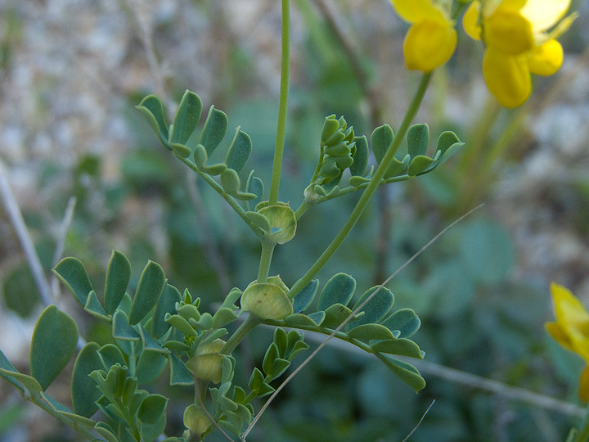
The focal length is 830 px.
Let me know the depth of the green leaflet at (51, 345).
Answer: 12.5 cm
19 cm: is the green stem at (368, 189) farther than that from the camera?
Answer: no
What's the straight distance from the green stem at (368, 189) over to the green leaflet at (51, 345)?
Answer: 5.4 cm
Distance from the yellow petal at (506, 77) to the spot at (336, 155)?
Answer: 2.6 cm
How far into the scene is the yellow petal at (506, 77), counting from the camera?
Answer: 11.4 cm
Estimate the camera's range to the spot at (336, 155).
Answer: 12.2 cm
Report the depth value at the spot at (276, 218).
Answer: 11.8 cm
